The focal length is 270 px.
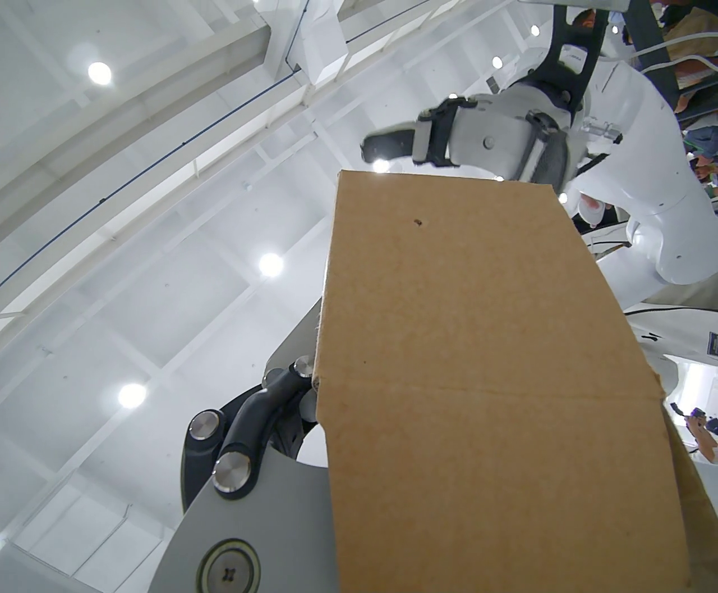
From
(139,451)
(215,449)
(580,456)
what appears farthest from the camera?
(139,451)

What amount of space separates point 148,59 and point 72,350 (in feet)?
10.777

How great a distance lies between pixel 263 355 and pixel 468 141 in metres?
3.897

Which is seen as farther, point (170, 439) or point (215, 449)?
point (170, 439)

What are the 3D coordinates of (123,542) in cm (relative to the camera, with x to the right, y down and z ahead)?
(-297.1, 341.4, 323.1)

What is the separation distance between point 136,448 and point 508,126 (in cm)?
473.6

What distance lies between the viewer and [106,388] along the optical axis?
10.369ft

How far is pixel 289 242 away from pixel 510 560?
12.522 ft

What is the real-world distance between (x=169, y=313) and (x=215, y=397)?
1.257 metres

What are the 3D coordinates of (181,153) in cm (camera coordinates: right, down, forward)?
(-175.5, -141.9, 279.9)

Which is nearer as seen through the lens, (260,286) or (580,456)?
(580,456)

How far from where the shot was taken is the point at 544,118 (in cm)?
15.5

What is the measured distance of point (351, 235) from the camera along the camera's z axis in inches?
3.01

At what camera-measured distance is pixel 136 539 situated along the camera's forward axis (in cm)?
328.6

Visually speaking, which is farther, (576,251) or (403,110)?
(403,110)

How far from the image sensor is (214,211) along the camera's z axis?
3.372m

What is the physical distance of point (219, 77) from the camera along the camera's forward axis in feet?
9.637

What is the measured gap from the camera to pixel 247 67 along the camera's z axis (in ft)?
10.064

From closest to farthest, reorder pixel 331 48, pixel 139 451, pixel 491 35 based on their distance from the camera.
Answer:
1. pixel 331 48
2. pixel 139 451
3. pixel 491 35

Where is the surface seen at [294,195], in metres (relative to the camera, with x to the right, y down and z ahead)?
(-0.720, -1.243, 3.659)

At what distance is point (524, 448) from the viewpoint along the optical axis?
0.152ft

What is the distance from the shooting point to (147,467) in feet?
11.049

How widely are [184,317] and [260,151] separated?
2334 millimetres
